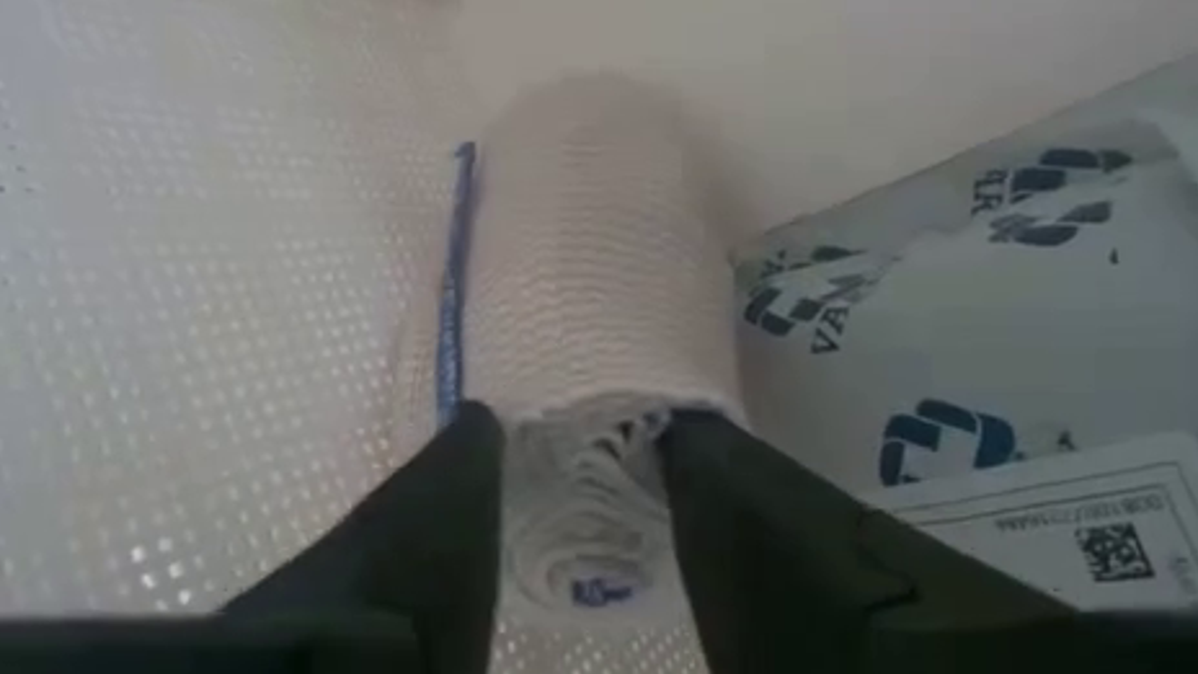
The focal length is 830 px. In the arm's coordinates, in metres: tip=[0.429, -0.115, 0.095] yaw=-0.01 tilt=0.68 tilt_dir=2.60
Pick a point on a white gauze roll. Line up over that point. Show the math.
White gauze roll: at (582, 287)
Where the gripper would land: (592, 451)
Error right in the image ~ -0.002 m
Error up in the image ~ 0.021 m
Image right, in the arm's axes = (cos(yaw), sin(yaw)) = (cos(-0.01), sin(-0.01)) = (1.000, -0.010)
Image up, in the arm's axes = (-sin(yaw), cos(yaw)) = (0.010, 1.000)
Move = error right * image right + error up * image up = -0.002 * (1.000, -0.010) + 0.021 * (0.010, 1.000) = (-0.002, 0.021) m
New position = tip + move = (0.429, -0.115) + (-0.002, 0.021) = (0.427, -0.094) m
Distance to move = sqrt((-0.002)**2 + 0.021**2) = 0.021 m
Lined up before the move (within 0.02 m)? 0.021 >= 0.02, so no
